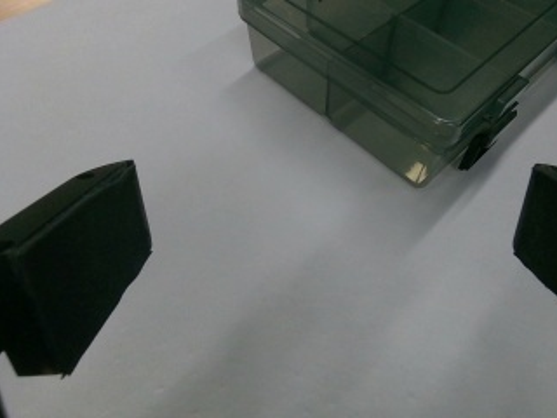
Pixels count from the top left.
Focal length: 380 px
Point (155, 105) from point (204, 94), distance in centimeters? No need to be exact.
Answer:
The Euclidean distance from point (155, 105) to point (204, 94) measures 3 cm.
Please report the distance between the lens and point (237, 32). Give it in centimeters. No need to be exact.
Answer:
The distance from the camera to point (237, 32) is 24 cm.
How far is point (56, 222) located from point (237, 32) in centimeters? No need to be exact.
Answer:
distance from point (56, 222) to point (237, 32) is roughly 21 cm
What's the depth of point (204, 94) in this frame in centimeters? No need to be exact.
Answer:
In camera coordinates, point (204, 94) has a depth of 22 cm.
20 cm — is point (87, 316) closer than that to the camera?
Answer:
Yes
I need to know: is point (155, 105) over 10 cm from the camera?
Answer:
Yes
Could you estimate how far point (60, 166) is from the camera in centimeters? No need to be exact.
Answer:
The camera sees point (60, 166) at a depth of 20 cm.
